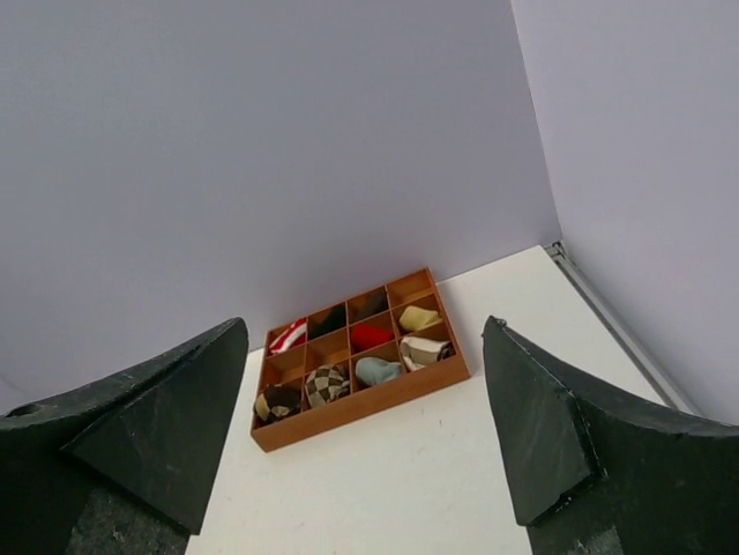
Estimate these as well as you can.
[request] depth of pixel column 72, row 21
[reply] 24.7 inches, roughly.
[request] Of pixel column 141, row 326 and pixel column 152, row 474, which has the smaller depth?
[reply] Pixel column 152, row 474.
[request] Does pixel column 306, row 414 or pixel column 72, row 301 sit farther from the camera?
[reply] Pixel column 72, row 301 is farther.
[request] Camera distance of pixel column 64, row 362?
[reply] It's about 37.3 inches away.
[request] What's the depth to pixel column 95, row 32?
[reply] It's 25.1 inches away.
